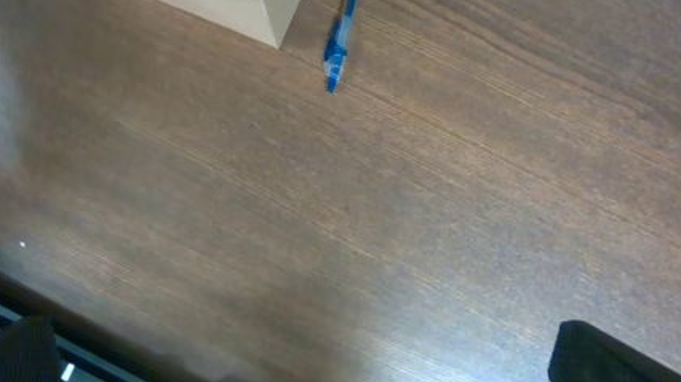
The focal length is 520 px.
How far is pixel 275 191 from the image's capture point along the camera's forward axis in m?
0.381

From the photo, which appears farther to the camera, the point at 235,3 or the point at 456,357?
the point at 456,357

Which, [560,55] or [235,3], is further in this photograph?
[560,55]

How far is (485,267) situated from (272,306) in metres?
0.155

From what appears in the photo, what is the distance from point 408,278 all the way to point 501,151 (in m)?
0.115

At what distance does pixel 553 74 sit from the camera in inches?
15.21

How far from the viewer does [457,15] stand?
385 mm

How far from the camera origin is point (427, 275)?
38.3 cm

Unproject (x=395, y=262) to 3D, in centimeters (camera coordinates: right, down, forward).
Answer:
(3.9, 5.1, 38.3)

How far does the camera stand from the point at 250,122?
38.1 cm

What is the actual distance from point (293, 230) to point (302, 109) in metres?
0.090

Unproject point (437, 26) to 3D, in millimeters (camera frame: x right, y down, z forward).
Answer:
(72, -123, 384)

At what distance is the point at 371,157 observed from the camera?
383mm

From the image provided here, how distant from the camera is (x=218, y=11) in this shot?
0.344 meters

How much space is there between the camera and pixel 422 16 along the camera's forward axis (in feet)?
1.260

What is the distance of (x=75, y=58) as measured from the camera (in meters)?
0.378

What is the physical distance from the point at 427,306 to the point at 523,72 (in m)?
0.184

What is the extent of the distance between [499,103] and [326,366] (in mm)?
229

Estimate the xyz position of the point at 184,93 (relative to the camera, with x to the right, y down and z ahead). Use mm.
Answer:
(-117, -73, 380)

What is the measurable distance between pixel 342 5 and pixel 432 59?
78mm
